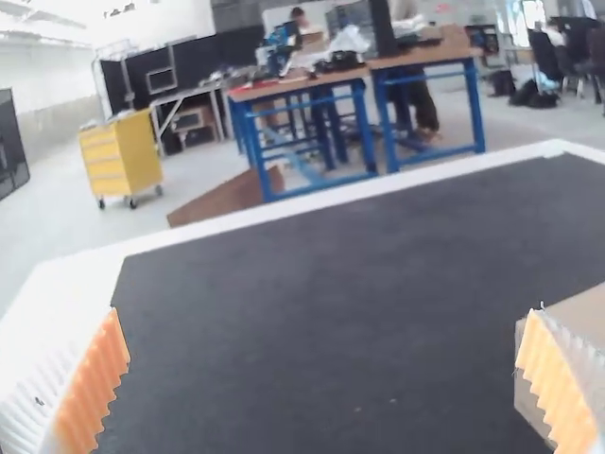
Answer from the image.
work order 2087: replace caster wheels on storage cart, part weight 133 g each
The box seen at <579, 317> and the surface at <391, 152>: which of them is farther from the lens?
surface at <391, 152>
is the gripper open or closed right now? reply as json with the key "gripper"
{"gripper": "open"}
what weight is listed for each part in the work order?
each part is listed at 133 g.
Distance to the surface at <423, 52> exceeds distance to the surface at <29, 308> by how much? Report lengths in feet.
5.3
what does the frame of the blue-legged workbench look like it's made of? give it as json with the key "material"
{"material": "metal"}
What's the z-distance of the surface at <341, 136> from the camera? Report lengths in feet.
10.8
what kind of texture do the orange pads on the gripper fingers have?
they have a ridged, zigzag texture running along them.
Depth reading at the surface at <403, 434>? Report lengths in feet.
1.3
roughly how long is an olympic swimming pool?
an olympic swimming pool is 50 metres long.
